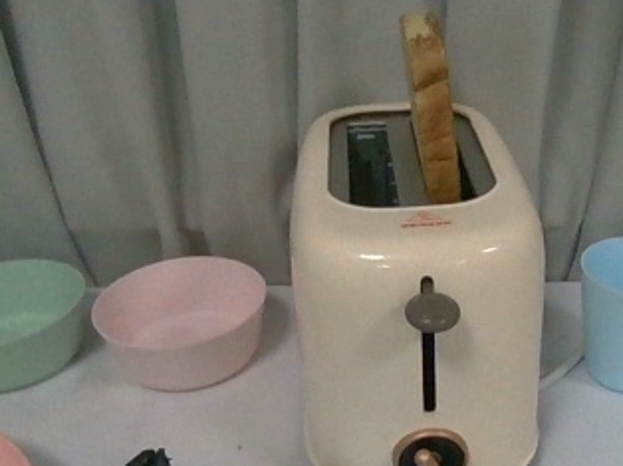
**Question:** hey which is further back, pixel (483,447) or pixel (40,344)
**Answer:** pixel (40,344)

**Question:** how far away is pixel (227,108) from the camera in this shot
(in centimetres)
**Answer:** ~54.6cm

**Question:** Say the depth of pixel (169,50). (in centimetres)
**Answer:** ~54.7cm

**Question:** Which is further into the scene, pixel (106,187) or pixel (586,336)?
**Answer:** pixel (106,187)

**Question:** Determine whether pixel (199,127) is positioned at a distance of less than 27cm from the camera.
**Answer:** no

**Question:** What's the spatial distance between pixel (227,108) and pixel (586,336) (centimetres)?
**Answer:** ~28.4cm

